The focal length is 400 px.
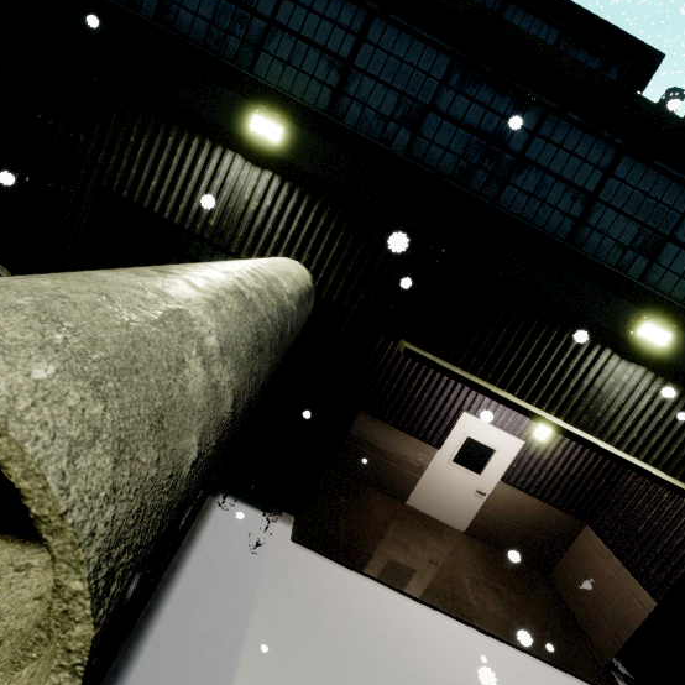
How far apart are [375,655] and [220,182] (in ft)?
21.9

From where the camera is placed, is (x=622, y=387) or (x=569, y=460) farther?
(x=569, y=460)

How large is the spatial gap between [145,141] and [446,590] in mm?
8588

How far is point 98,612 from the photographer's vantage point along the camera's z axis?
2.44ft

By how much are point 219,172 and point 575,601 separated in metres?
10.4

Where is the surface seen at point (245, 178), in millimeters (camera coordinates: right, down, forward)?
(-1397, -2346, 5525)

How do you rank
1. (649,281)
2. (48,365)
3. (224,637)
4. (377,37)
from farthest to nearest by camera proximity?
(649,281) → (377,37) → (224,637) → (48,365)

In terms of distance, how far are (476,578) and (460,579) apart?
50 centimetres

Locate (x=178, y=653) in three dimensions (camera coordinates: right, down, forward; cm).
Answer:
(-168, 315, 406)

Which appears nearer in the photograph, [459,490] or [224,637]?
[224,637]

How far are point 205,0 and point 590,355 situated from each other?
7.39 metres

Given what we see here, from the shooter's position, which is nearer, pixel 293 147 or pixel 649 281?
pixel 293 147

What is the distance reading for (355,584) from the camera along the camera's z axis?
20.1ft

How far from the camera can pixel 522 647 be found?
21.9ft

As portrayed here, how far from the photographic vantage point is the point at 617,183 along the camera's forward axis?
5641 mm

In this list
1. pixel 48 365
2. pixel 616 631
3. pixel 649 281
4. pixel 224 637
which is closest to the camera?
pixel 48 365

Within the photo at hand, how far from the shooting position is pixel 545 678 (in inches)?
252

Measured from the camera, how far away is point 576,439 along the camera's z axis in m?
5.82

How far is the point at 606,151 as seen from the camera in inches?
218

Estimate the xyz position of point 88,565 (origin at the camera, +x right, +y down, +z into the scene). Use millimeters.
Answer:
(-461, 402, 710)

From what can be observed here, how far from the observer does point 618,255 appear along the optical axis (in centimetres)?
586

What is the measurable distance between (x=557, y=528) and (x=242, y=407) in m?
9.62

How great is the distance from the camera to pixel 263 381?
228 centimetres
